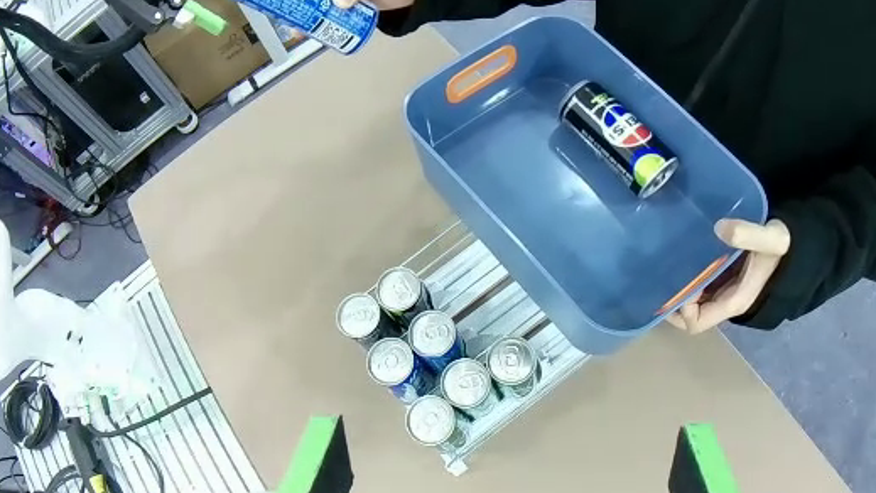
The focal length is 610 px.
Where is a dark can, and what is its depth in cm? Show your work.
Position in the image: (593, 112)
Edges: (571, 92), (664, 183)
Apparent size = √((664 - 571)² + (183 - 92)²) = 130 px
True size ≈ 11.8 cm
Depth = focal length · true size / apparent size = 610 · 11.8 / 130 = 55.4 cm
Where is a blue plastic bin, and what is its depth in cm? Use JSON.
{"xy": [608, 260], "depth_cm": 53.6}
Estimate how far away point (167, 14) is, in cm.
37.8
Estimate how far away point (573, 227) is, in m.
0.550
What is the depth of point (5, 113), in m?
1.410
